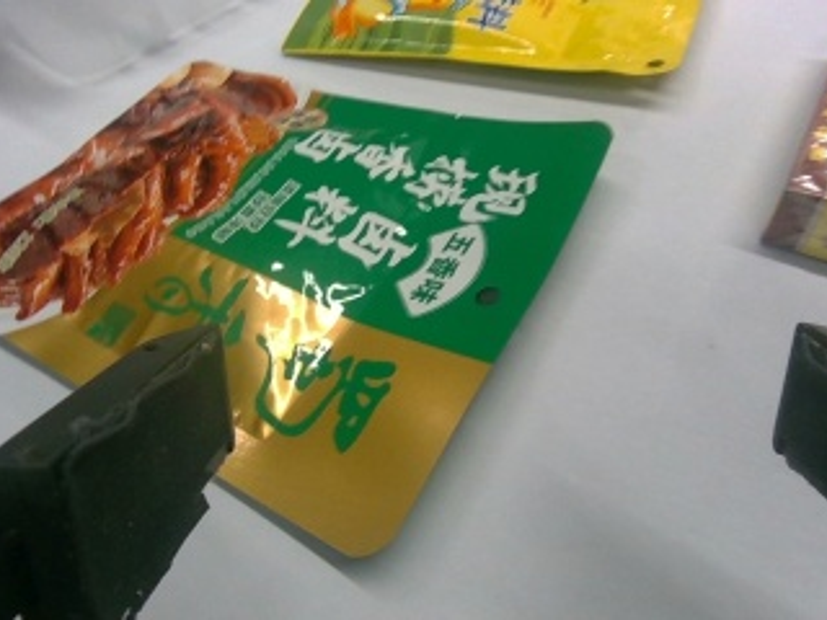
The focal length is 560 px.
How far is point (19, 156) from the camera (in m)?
0.271
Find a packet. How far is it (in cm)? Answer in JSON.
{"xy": [559, 34], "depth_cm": 25.3}
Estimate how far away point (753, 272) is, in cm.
17.8
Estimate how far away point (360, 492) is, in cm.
14.2
